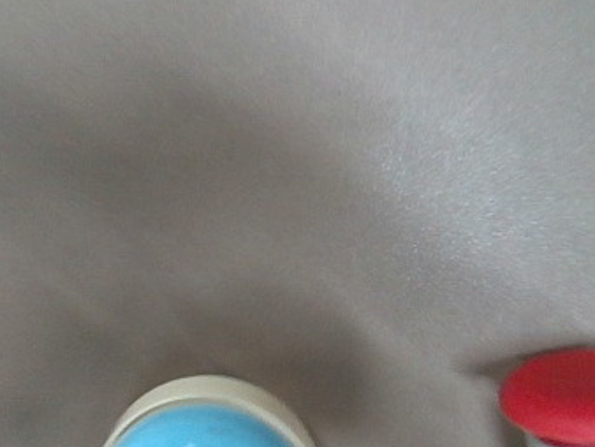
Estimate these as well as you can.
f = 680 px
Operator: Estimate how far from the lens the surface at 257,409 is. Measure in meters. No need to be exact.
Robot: Approximately 0.18 meters.
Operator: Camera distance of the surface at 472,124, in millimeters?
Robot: Maybe 175 millimeters.
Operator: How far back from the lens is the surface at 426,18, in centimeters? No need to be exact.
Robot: It's about 17 centimeters away.
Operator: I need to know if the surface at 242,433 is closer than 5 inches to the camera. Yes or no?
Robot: no
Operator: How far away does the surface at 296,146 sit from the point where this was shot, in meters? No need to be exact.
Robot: Roughly 0.18 meters.
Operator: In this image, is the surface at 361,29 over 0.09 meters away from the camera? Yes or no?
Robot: yes
